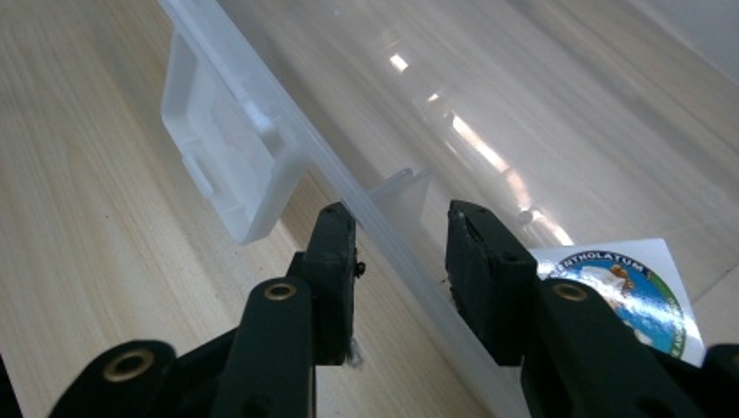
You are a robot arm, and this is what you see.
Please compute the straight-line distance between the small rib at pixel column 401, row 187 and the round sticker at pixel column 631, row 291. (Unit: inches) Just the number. 4
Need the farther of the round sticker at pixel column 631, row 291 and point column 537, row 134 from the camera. point column 537, row 134
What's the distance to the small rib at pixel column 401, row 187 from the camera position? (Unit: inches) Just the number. 8
